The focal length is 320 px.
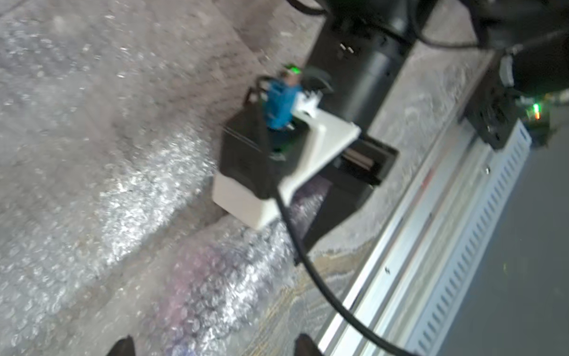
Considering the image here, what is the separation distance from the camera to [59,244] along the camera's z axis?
197 millimetres

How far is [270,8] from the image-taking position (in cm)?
30.3

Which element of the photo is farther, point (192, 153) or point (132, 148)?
point (192, 153)

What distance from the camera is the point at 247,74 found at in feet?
0.94

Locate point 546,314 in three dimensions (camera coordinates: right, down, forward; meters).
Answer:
(0.325, 0.163, 0.501)

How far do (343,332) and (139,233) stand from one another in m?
0.21

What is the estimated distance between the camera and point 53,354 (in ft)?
0.63

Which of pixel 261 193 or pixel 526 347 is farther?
pixel 526 347

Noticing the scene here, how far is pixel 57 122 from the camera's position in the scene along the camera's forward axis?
0.20 m

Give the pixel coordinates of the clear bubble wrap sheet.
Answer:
(42,154)

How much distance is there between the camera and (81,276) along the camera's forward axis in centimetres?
20.5

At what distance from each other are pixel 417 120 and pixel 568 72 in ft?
0.57

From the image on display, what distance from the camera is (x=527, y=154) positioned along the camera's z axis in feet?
1.67

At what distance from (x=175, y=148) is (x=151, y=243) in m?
0.07

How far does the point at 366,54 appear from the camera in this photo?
187 mm

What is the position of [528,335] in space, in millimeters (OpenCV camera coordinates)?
(290, 181, 476)

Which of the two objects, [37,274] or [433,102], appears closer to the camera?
[37,274]

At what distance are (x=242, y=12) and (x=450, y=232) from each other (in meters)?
0.33
